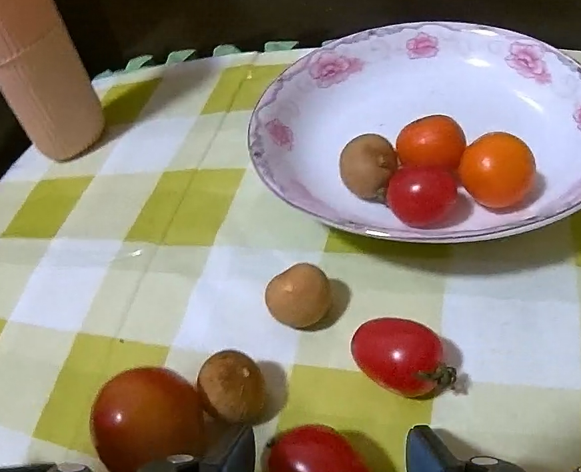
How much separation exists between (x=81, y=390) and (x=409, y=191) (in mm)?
166

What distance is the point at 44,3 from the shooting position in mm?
264

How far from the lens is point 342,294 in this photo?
205 mm

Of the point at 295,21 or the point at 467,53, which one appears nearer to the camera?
the point at 467,53

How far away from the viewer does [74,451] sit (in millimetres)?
181

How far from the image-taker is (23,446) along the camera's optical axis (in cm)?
18.7

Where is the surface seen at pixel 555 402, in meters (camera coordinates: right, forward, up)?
(0.094, 0.151, -0.056)

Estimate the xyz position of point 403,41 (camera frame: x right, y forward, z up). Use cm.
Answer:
(6.6, 28.7, 12.3)

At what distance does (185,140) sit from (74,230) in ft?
0.293

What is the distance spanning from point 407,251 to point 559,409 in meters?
0.093

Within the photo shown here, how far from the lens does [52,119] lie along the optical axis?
1.003ft

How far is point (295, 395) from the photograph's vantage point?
179 millimetres

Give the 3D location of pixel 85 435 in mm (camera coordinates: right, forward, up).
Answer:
(-89, 186, -80)

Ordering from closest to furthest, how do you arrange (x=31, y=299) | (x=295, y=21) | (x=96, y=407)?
(x=96, y=407) → (x=31, y=299) → (x=295, y=21)

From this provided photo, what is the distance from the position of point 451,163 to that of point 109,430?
0.562 ft

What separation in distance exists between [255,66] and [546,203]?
235 mm

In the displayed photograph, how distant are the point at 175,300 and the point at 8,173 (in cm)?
23.0

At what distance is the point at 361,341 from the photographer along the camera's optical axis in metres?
0.169

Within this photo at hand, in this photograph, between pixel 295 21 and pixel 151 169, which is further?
pixel 295 21

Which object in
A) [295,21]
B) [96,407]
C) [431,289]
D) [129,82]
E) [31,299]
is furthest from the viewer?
[129,82]

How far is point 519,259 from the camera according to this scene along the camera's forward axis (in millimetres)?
195

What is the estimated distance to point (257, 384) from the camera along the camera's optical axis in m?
0.171

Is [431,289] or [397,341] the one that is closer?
[397,341]
